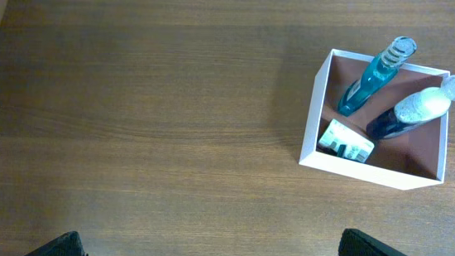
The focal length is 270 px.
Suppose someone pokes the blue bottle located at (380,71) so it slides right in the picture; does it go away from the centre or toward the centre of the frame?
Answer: Away from the centre
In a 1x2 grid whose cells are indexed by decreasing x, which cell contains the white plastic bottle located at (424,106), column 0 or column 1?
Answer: Column 0
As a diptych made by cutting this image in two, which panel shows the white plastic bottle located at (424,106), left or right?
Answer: Right
